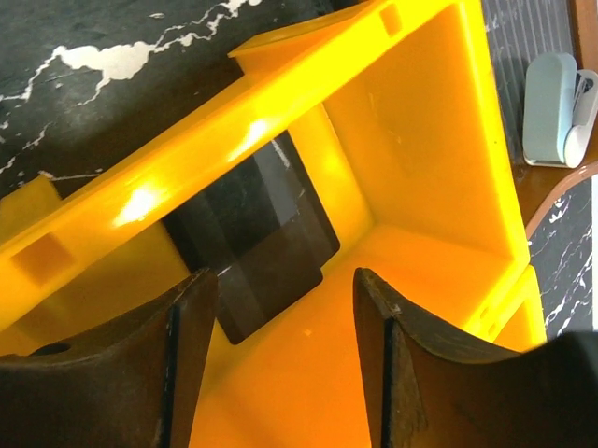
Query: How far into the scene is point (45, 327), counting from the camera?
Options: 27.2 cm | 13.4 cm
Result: 13.4 cm
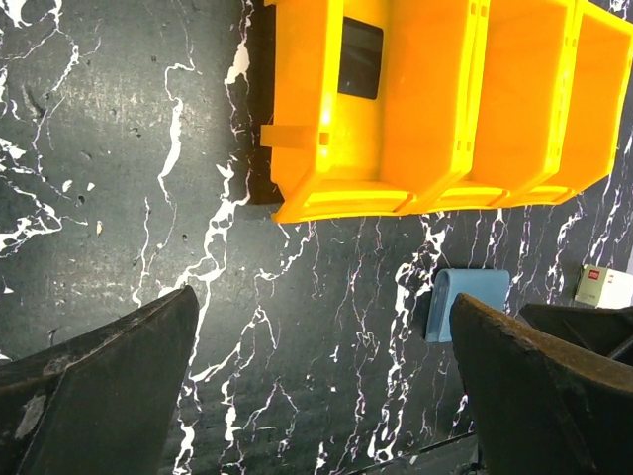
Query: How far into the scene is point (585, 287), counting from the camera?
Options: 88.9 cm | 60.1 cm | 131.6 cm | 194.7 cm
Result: 60.1 cm
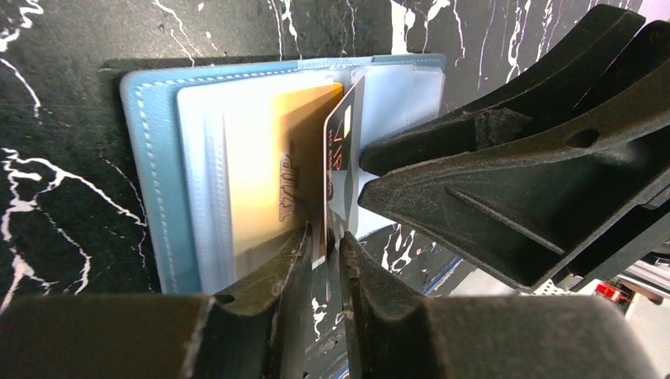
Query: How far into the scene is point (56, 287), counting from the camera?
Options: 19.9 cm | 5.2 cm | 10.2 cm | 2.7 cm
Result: 10.2 cm
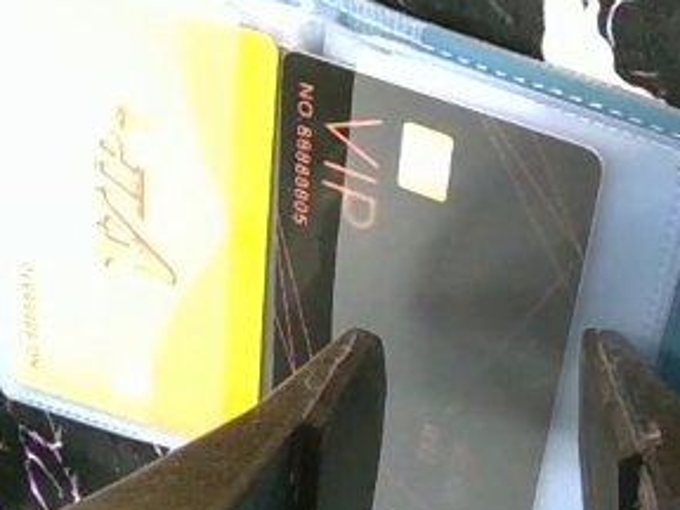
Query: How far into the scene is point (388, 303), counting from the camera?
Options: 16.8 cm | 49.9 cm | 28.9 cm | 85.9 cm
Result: 16.8 cm
